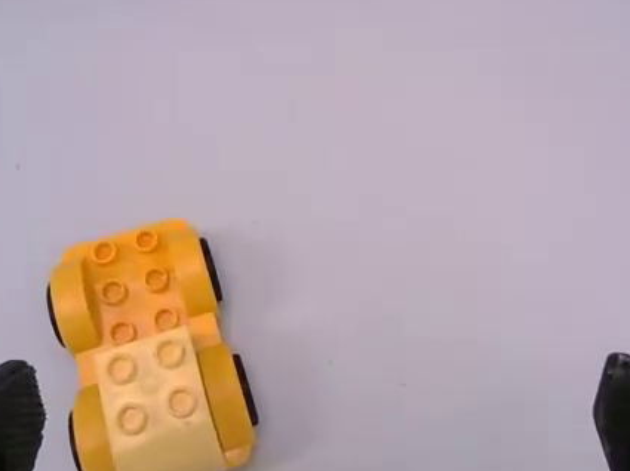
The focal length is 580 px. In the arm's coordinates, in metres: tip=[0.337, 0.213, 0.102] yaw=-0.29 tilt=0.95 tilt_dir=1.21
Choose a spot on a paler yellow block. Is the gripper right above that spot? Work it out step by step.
Paler yellow block: pixel (159, 388)
Going straight down, the gripper lands at: (281, 443)
Offset right in the picture ≈ -0.041 m
Offset up in the picture ≈ 0.014 m
Picture right, in the arm's axes = (cos(yaw), sin(yaw)) = (cos(-0.29), sin(-0.29)) = (0.958, -0.286)
Picture up, in the arm's axes = (-sin(yaw), cos(yaw)) = (0.286, 0.958)
Move = offset right * picture right + offset up * picture up = -0.041 * (0.958, -0.286) + 0.014 * (0.286, 0.958) = (-0.035, 0.025) m
Goal = tip + move = (0.337, 0.213) + (-0.035, 0.025) = (0.302, 0.238) m
Distance to move = sqrt((-0.035)^2 + 0.025^2) = 0.043 m
Lined up (within 0.02 m)? 0.043 >= 0.02, so no
